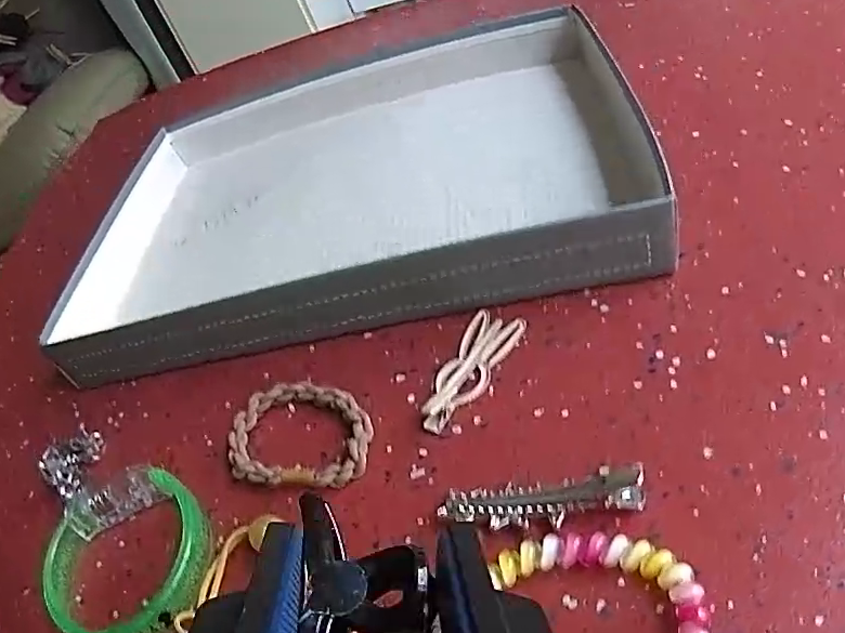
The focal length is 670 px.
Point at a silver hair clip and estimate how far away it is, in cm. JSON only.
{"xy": [614, 490], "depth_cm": 18.4}
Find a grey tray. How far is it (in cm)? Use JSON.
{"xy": [489, 163], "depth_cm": 31.9}
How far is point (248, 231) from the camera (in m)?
0.357
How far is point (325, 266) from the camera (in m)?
0.310
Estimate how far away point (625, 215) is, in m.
0.217
